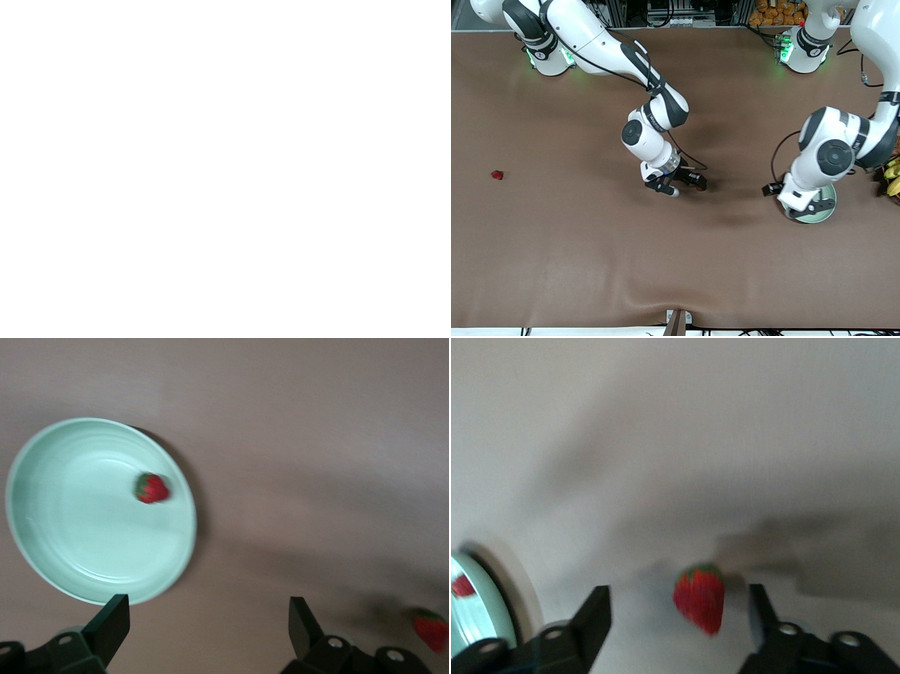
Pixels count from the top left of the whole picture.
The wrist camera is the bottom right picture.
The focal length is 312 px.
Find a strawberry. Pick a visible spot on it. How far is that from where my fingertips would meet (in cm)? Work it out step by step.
Where the fingertips would meet: pixel (680, 597), depth ≈ 16.4 cm
Strawberry: pixel (699, 599), depth ≈ 18.1 cm
Forward = object depth - fingertip depth = 18.1 - 16.4 = 1.7 cm
Right of the fingertips ≈ 1.0 cm
Down from the fingertips ≈ 0.8 cm
Distance = √(forward² + right² + down²) = √(1.7² + 1.0² + 0.8²) = 2.1 cm
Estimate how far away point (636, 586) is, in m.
0.242
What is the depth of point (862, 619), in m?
0.155
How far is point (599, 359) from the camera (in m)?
0.217
